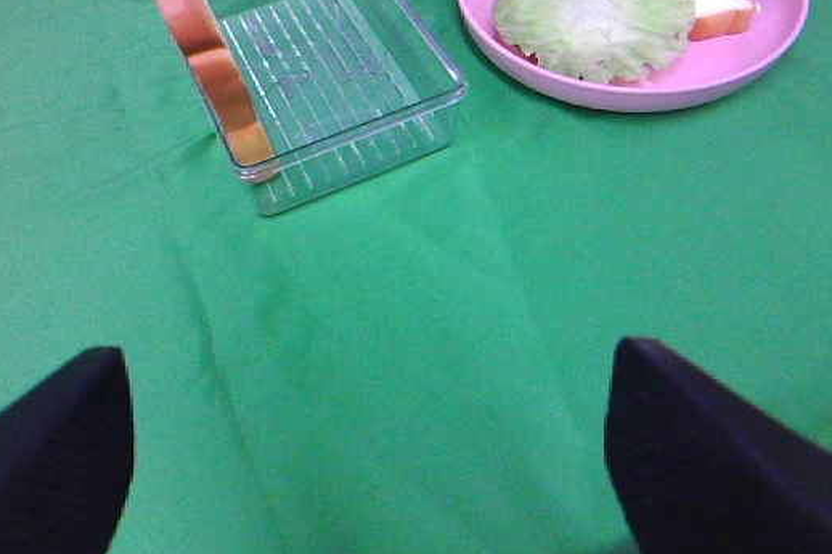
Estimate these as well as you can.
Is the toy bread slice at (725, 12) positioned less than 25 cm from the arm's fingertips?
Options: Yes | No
No
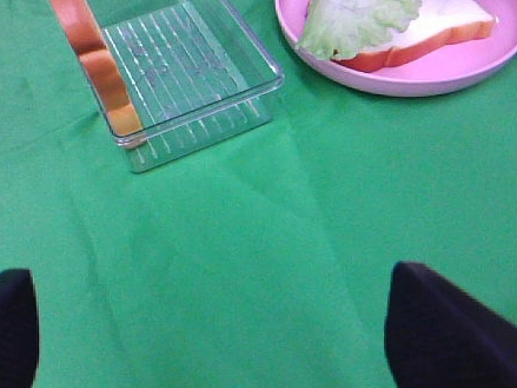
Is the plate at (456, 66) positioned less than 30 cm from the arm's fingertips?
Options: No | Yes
No
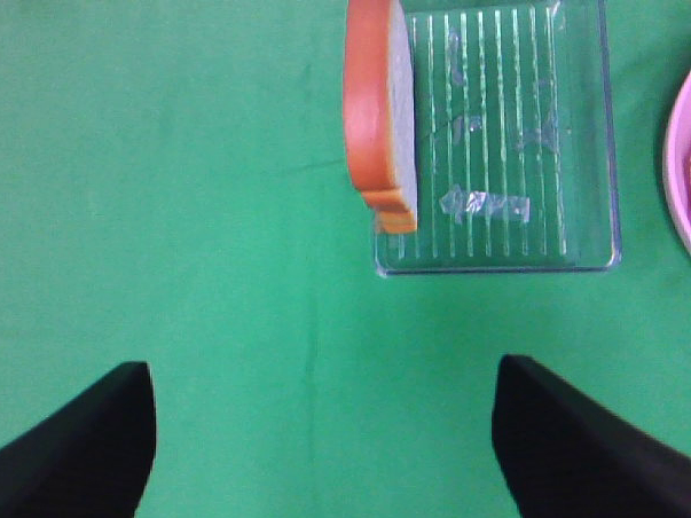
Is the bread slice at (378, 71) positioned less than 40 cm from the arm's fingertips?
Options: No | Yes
Yes
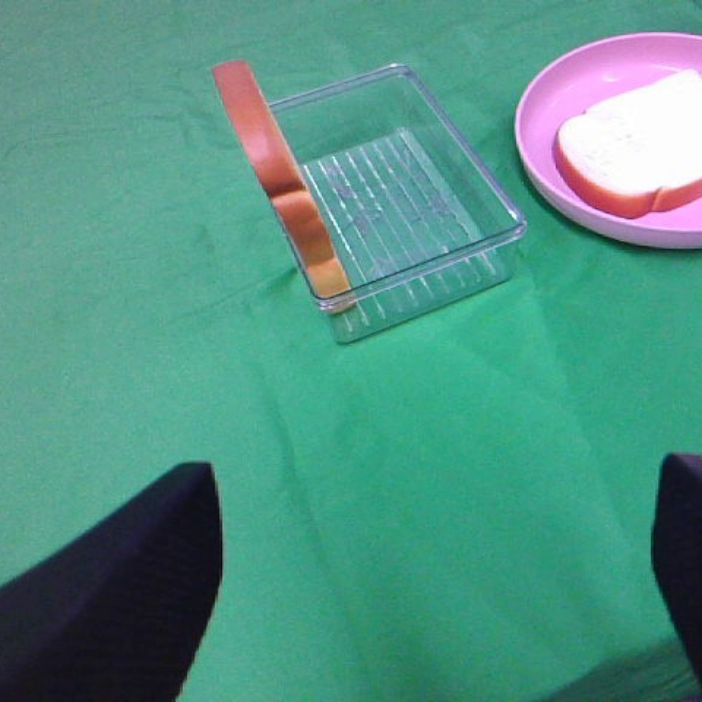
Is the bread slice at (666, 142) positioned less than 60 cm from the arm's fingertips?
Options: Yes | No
Yes
